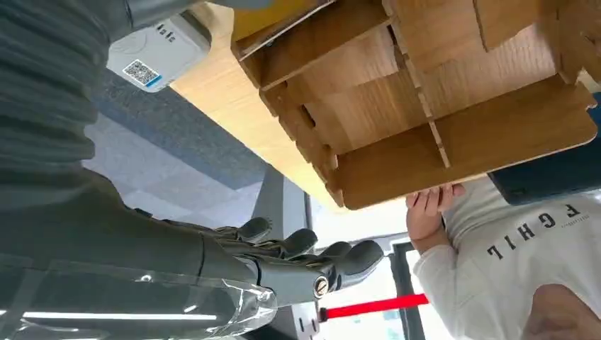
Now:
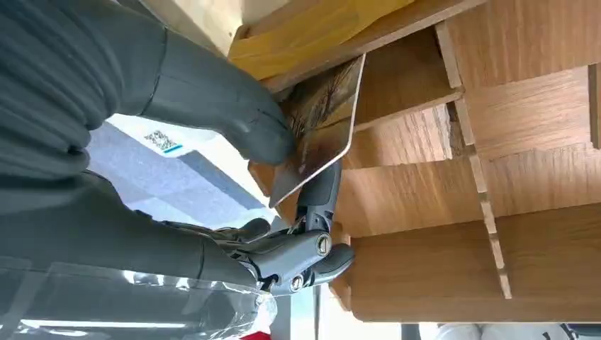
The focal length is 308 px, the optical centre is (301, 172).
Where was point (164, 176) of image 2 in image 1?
[145, 167]
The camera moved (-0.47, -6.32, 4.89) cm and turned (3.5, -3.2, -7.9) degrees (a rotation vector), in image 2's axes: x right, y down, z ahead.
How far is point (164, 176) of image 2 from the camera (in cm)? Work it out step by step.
Match in image 1: (145, 167)
Lens distortion: small
Without the rotation = (145, 167) rotated by (-3.5, 3.2, 7.9) degrees = (167, 166)
Disparity in y = 166 - 176 = -10 px
Pixels from centre = 166 - 172 = -6 px
Depth = (focal length * move down - pixels from centre * move ahead) / disparity = (308 * (-6.32) - (-6) * 4.89) / (-10) = (-1946.56 - (-29.34)) / (-10) = -1917.22 / (-10) = 191.7 cm
